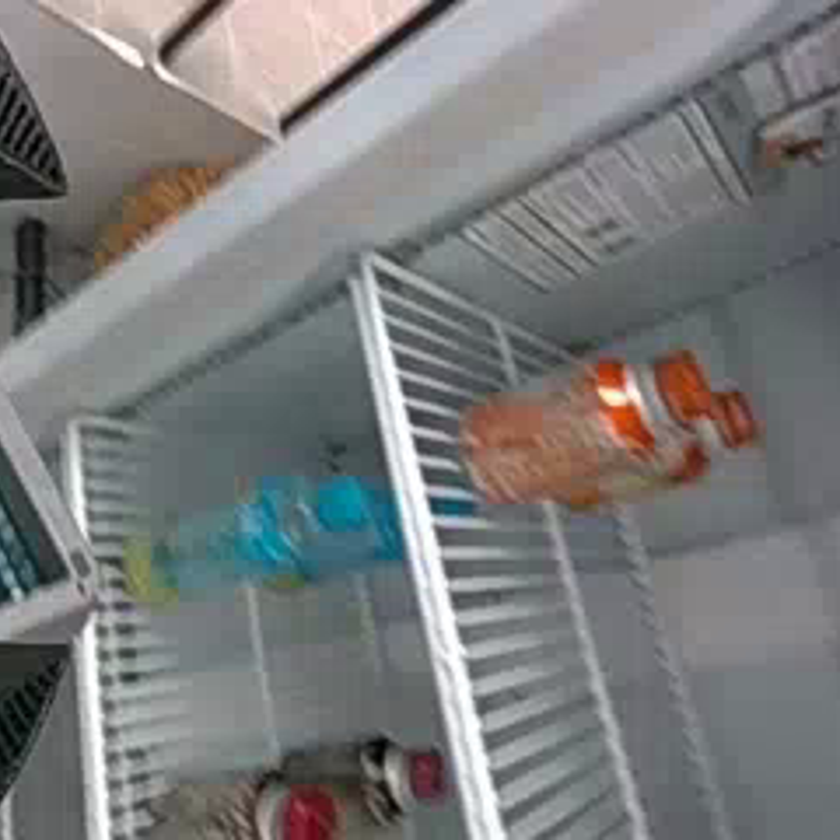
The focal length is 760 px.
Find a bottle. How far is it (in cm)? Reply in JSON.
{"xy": [586, 428], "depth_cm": 39.2}
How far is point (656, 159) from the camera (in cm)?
41.7
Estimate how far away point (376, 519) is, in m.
0.50
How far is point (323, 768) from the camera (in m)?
0.57
